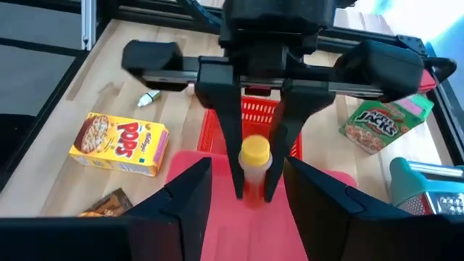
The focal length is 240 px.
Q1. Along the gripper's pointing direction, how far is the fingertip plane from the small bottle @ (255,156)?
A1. 2.0cm.

